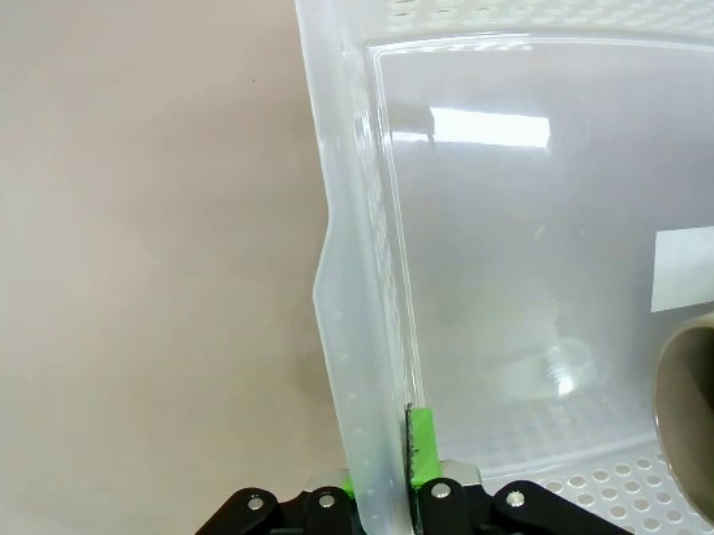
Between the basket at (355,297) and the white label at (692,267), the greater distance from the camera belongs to the white label.
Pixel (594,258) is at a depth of 18.1 cm.
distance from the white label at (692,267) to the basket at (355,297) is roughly 17.7 cm
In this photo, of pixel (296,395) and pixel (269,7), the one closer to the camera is pixel (269,7).
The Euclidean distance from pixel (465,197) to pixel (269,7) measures 10.9 cm.
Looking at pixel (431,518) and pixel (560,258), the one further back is pixel (560,258).
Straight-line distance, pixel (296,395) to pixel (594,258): 14.5 cm.
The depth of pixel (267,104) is 17.5 cm.
